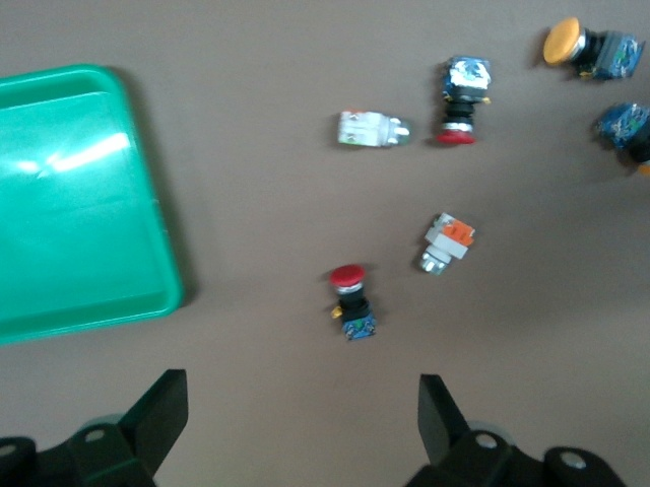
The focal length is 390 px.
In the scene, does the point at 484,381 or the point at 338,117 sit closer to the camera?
the point at 338,117

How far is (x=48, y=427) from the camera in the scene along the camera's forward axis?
1.575 feet

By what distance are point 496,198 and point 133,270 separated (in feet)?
1.316

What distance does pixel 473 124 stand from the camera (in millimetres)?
399

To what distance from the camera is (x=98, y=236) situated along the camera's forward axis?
41.3 cm

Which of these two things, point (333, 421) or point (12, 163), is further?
point (333, 421)

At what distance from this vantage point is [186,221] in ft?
1.356

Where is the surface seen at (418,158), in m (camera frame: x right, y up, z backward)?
(0.094, 0.093, -0.408)

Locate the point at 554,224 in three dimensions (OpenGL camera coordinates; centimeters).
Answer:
(25.3, 2.6, -43.7)

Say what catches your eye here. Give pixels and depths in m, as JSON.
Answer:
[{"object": "red-capped button", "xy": [350, 300], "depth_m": 0.421}, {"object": "whitish button", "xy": [447, 241], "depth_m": 0.407}]

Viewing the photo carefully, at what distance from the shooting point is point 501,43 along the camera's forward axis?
0.378m

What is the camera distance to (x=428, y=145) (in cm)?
40.5

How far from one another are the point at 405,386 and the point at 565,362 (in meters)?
0.204

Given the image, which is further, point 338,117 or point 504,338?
point 504,338

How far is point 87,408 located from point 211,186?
320 mm

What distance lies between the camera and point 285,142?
1.298 ft

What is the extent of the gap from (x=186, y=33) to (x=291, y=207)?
18.9 cm

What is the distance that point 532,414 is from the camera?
514 mm
